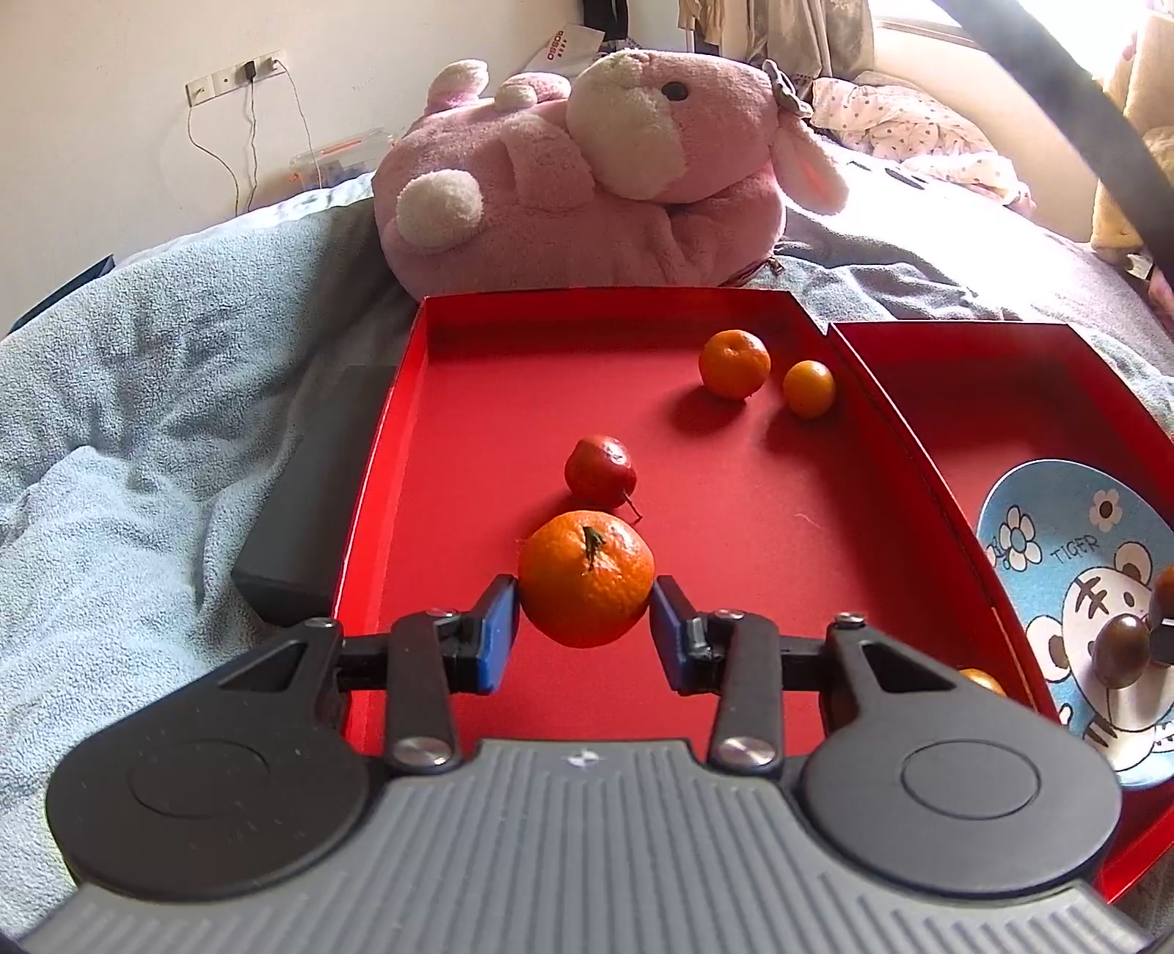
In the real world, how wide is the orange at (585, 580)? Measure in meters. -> Probably around 0.035 meters.
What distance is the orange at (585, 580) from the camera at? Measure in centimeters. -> 13.6 centimeters, roughly.
